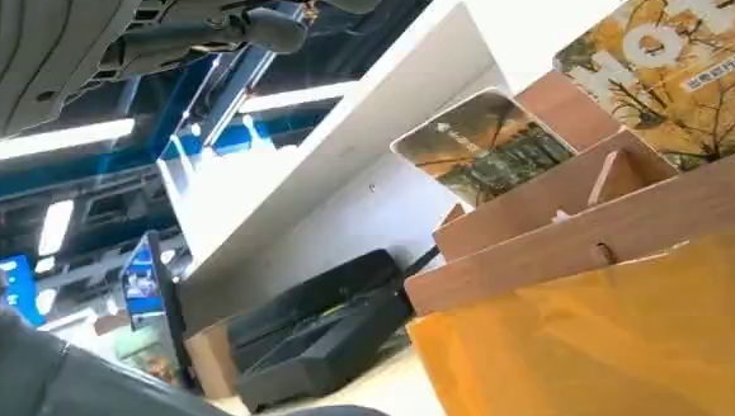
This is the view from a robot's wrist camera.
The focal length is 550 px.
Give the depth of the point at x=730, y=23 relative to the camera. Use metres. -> About 0.089 metres.
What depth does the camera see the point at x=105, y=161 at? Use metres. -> About 4.257 metres.
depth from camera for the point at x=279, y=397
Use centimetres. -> About 51.5 centimetres.
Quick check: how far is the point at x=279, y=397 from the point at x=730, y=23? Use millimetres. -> About 496 millimetres.
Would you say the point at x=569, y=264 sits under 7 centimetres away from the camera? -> No.
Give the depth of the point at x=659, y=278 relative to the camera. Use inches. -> About 5.0 inches.
